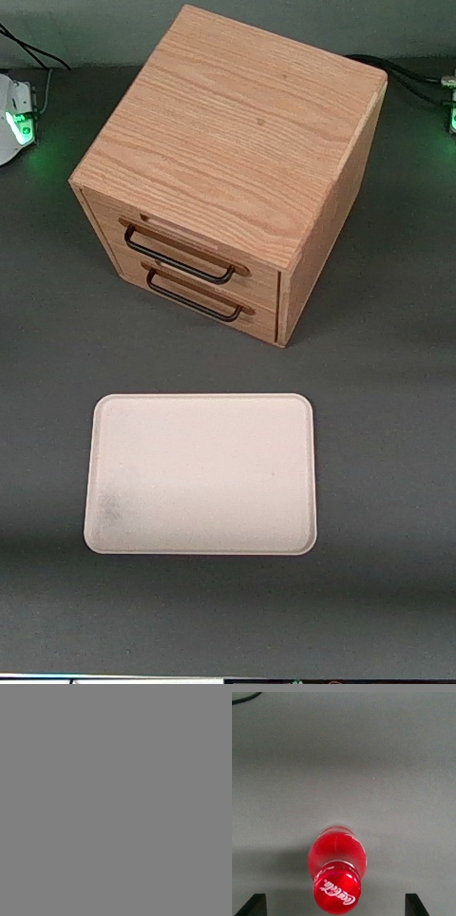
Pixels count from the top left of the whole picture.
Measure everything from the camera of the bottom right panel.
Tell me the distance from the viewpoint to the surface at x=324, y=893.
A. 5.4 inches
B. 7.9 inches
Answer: A. 5.4 inches
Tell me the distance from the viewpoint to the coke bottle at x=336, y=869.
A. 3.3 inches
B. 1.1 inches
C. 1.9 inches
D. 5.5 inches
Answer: D. 5.5 inches
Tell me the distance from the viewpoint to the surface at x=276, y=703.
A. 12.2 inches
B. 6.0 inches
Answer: A. 12.2 inches
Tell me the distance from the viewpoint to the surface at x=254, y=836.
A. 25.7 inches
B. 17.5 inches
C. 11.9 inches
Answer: C. 11.9 inches
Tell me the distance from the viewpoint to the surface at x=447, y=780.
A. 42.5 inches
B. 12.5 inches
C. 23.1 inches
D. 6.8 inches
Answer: B. 12.5 inches
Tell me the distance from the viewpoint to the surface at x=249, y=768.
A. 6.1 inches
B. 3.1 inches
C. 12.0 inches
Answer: C. 12.0 inches
